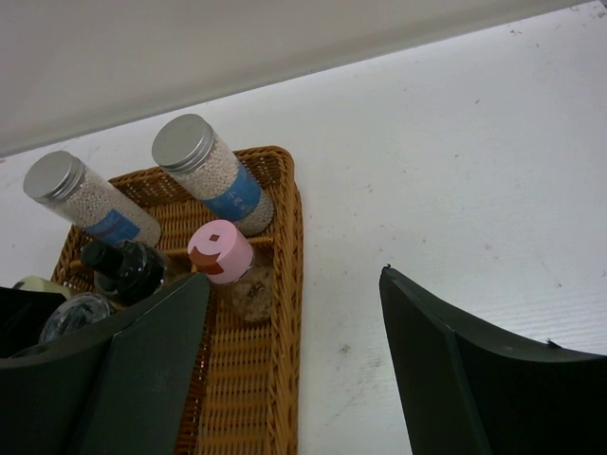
**From the camera, how far is the pink-topped shaker @ <220, 252>?**
I'd estimate 30.6 centimetres.

**Which sits in front relative to the camera, the table @ <455, 171> or the spot at pixel <529, 266>?**
That's the spot at pixel <529, 266>.

**Tell me whether the spot at pixel <543, 111> is closer to the camera than the spot at pixel <459, 356>.**
No

**Nearer to camera: the spot at pixel <507, 284>, or the spot at pixel <89, 164>?**
The spot at pixel <507, 284> is the nearer one.

**Assess if the spot at pixel <119, 23> is at a larger distance from the camera than the spot at pixel <521, 253>.**
Yes

